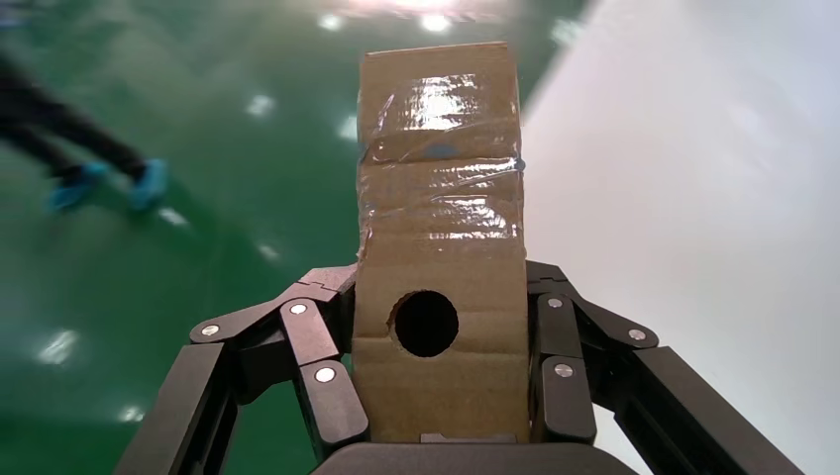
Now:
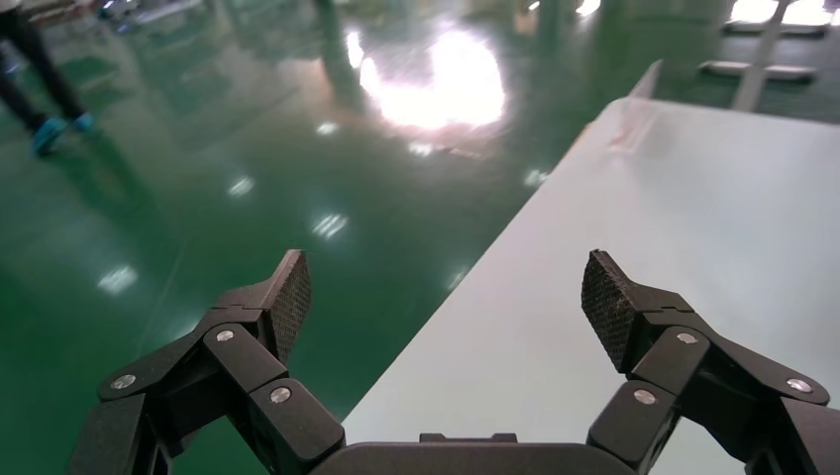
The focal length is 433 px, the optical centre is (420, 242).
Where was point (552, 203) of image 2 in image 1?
[587, 46]
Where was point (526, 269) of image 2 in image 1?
[568, 120]
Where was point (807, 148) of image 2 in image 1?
out of view
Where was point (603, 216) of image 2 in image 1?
[644, 49]
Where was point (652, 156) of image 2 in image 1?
out of view
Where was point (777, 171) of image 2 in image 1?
out of view
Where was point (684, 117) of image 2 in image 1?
out of view
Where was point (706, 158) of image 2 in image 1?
out of view
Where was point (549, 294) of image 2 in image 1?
[594, 140]
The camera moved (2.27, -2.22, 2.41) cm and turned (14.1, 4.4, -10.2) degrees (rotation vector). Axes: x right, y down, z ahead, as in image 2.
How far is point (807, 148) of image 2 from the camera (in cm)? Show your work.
Match in image 1: out of view, so can't triangulate
Estimated depth ≈ 74.7 cm
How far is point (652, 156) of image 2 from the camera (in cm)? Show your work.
Match in image 1: out of view, so can't triangulate
Estimated depth ≈ 77.1 cm
